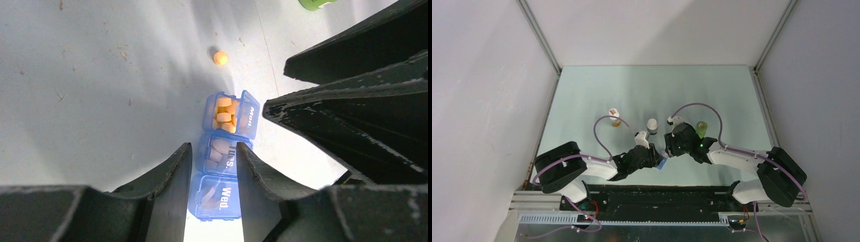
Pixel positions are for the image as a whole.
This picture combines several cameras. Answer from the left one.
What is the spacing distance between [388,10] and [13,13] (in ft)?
0.631

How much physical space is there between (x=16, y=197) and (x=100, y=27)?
0.122 metres

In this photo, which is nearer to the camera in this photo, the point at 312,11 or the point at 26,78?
the point at 26,78

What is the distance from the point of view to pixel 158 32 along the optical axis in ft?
0.481

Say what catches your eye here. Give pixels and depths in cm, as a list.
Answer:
- pale table [101,75]: 12.7 cm
- pill box [217,204]: 14.3 cm

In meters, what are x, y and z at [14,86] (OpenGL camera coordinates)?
(-0.099, 0.017, -0.106)

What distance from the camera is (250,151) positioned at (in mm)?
127

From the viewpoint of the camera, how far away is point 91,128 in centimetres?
12.4

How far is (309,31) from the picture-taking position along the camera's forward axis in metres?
0.242

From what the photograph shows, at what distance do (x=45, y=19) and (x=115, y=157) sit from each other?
0.083m

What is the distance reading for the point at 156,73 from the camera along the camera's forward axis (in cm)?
14.5

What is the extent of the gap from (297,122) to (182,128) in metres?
0.077

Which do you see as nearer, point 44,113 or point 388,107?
point 388,107

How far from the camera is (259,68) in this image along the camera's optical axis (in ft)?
0.650

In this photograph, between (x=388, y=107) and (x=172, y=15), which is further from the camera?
(x=172, y=15)

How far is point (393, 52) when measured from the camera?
0.119 meters

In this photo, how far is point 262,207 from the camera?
0.064 m

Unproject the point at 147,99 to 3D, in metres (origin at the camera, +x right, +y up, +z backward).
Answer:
(-0.045, 0.014, -0.141)
